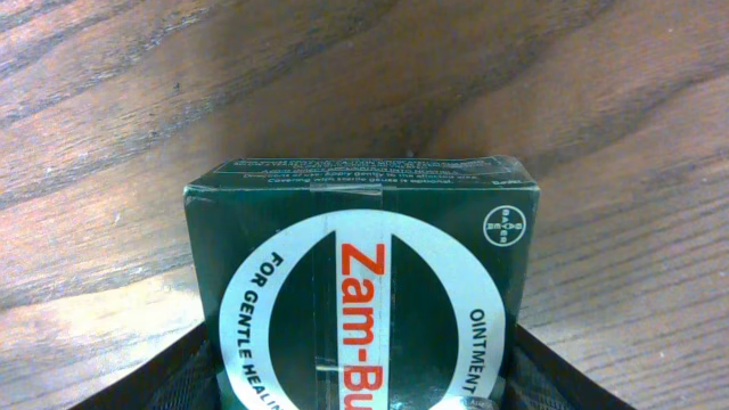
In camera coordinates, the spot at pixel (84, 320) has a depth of 10.6 centimeters.
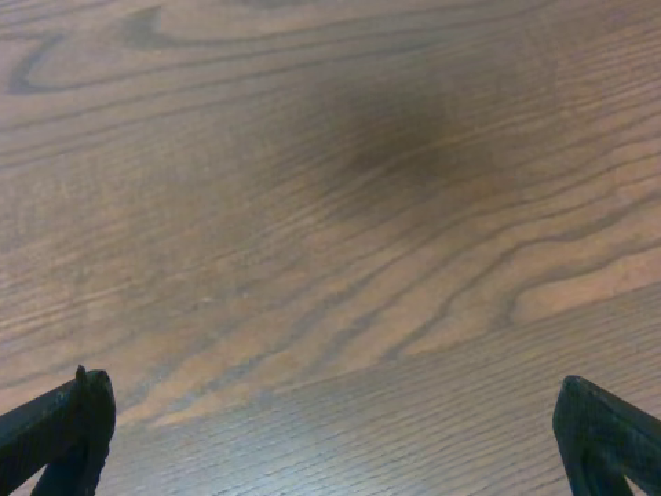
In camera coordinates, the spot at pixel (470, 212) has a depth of 27.8 centimeters.
